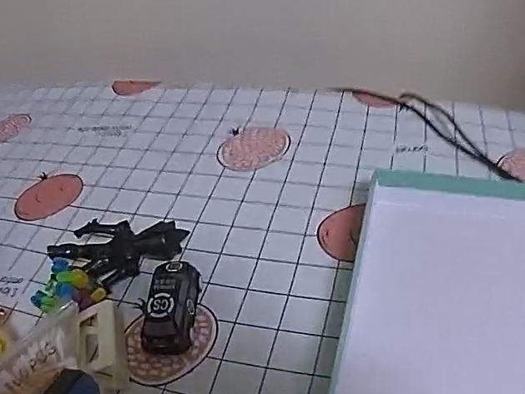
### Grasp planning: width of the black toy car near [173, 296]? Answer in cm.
3.3 cm wide.

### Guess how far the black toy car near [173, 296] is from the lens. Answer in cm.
Maybe 31.5 cm.

